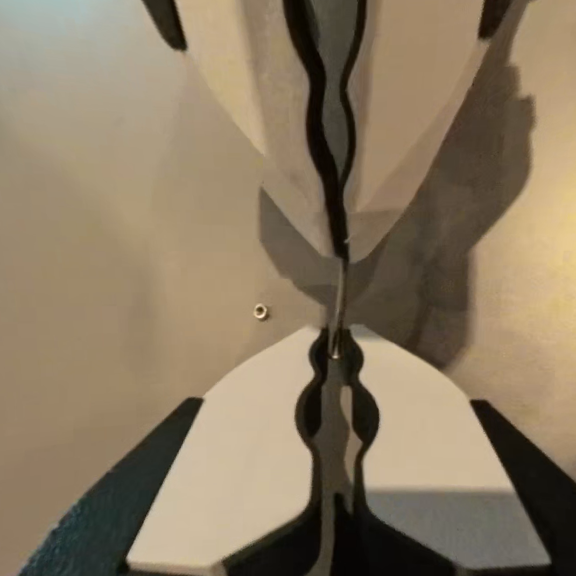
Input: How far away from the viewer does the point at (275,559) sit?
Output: Around 6.3 cm.
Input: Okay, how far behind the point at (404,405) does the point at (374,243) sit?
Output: Around 2.8 cm.
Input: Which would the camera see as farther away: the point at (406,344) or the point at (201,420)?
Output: The point at (406,344).
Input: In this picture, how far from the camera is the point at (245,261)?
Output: Around 17.6 cm.
